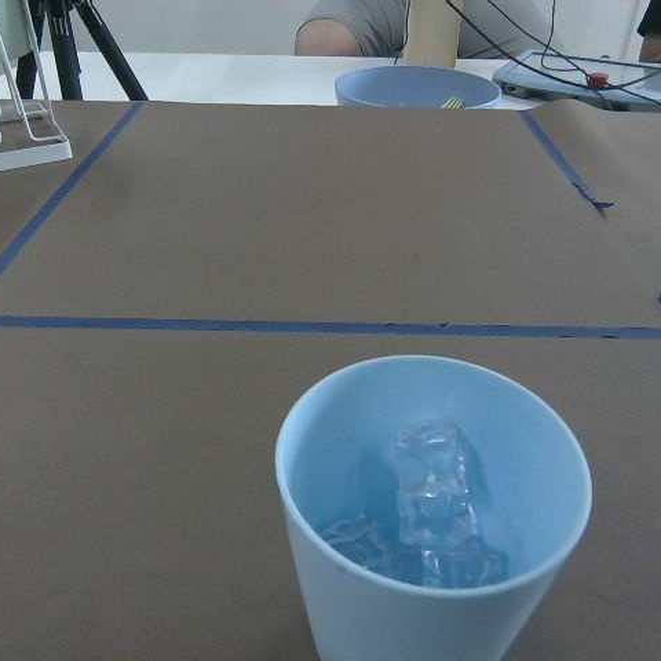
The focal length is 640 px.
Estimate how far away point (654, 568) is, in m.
0.231
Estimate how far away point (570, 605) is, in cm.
21.8
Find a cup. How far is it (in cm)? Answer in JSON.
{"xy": [368, 616], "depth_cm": 14.2}
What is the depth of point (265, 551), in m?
0.233
